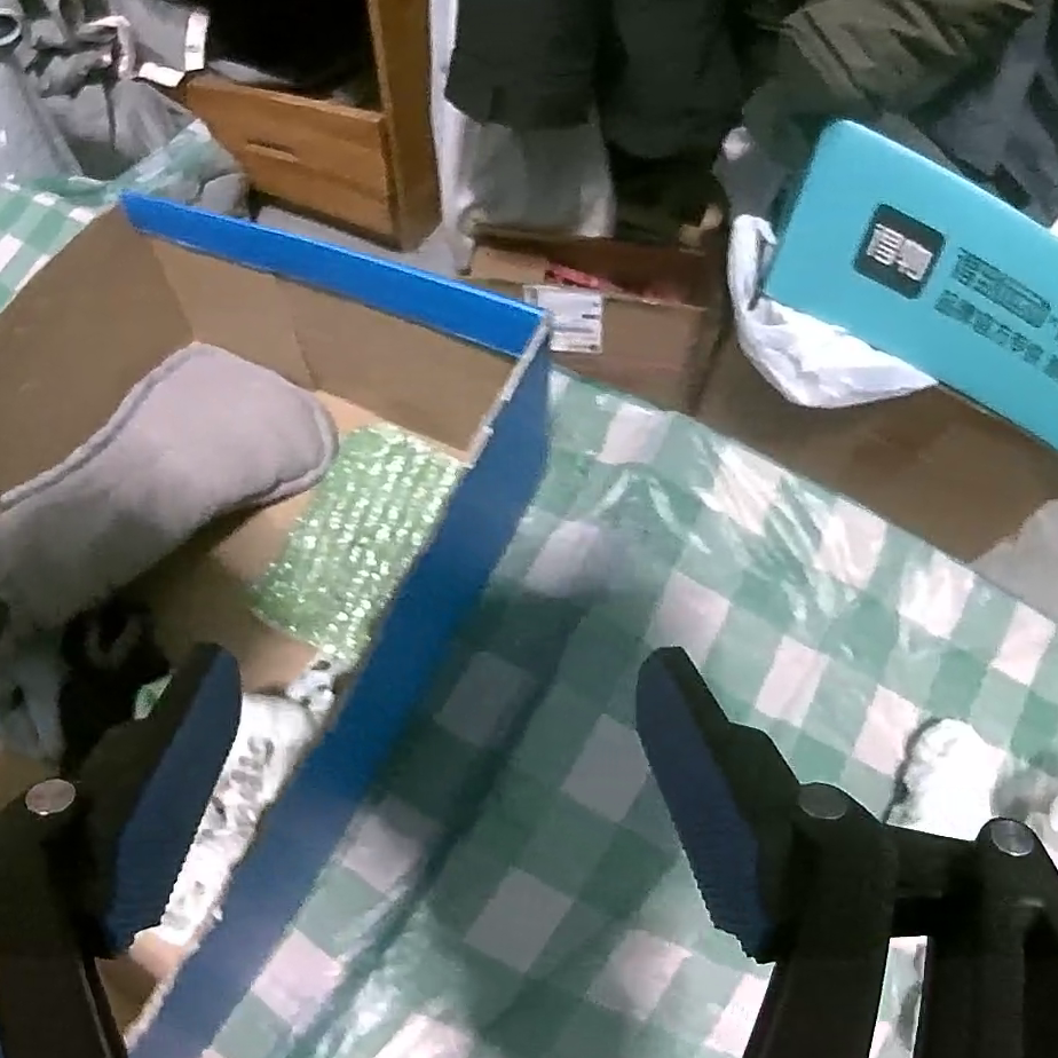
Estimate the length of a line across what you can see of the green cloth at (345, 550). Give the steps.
Actual size: about 10.4 cm
Endpoints: (295, 639), (412, 436)
Apparent size = sqrt((412 - 295)^2 + (639 - 436)^2) = 234 px
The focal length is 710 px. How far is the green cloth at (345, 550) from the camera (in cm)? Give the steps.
Depth = focal length * actual size / apparent size = 710 * 10.4 / 234 = 31.6 cm
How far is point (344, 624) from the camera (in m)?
0.280
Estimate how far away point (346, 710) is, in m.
0.174
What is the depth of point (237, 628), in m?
0.301
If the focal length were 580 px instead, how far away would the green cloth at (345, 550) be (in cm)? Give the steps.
Depth = focal length * actual size / apparent size = 580 * 10.4 / 234 = 25.8 cm
